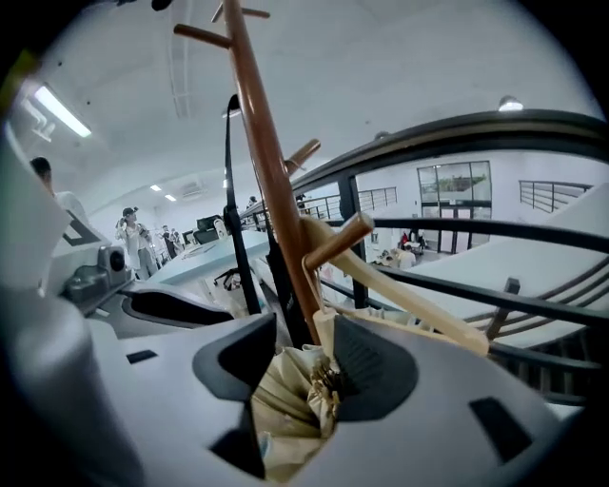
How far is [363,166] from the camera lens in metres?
0.369

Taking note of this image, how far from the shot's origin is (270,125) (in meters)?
0.115

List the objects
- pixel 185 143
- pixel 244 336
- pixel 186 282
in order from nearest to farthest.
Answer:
pixel 244 336 → pixel 186 282 → pixel 185 143

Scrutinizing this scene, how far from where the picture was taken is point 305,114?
2519mm

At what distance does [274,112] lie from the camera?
230.6cm

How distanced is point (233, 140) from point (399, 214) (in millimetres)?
5902

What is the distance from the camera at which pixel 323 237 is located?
14.7 cm

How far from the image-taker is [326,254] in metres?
0.133

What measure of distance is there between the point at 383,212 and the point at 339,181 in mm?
5399

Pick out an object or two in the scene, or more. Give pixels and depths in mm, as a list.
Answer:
- short round wooden peg [339,243]: 118 mm

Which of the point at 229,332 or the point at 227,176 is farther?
the point at 227,176

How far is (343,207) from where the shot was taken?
50.9 centimetres

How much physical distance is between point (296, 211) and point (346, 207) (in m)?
0.400

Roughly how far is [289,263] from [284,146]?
3608mm

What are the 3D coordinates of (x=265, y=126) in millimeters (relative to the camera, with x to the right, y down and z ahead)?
(-38, -114, 112)

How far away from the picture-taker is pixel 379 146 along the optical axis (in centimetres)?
30.1

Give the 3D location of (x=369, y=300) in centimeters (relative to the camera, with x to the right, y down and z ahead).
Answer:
(28.1, 24.0, 57.4)

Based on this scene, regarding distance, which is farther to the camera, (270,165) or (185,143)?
(185,143)
